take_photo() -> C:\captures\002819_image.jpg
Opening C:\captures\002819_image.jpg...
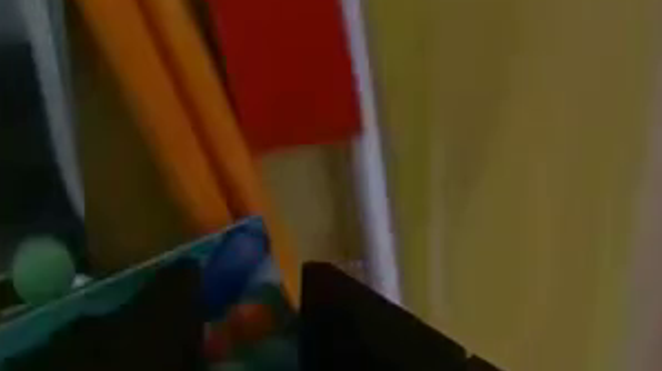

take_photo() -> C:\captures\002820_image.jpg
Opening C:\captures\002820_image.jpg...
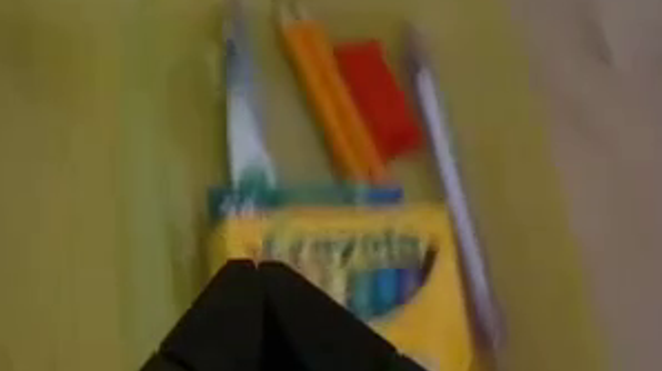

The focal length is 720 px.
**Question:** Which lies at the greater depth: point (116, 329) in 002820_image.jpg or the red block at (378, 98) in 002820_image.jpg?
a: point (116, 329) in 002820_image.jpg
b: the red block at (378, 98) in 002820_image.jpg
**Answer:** b: the red block at (378, 98) in 002820_image.jpg

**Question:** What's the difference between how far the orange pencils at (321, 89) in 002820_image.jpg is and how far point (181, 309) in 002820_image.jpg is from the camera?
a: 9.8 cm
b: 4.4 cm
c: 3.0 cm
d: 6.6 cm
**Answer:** b: 4.4 cm

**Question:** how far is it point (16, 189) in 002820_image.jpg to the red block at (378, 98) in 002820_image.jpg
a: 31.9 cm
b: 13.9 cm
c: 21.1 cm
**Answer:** b: 13.9 cm

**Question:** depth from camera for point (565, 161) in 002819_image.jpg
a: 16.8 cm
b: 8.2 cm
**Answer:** a: 16.8 cm

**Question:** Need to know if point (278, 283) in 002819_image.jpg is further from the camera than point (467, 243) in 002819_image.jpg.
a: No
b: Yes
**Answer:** a: No

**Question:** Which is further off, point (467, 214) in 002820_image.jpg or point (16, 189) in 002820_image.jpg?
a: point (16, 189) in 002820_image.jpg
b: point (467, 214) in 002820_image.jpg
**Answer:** b: point (467, 214) in 002820_image.jpg

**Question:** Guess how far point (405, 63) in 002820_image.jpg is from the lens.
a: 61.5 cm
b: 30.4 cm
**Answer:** b: 30.4 cm

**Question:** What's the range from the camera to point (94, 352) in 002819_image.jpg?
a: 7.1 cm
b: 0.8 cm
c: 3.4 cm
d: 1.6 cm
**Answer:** a: 7.1 cm

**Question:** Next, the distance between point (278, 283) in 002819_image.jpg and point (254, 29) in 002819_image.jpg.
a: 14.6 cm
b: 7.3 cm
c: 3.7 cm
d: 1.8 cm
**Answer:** c: 3.7 cm

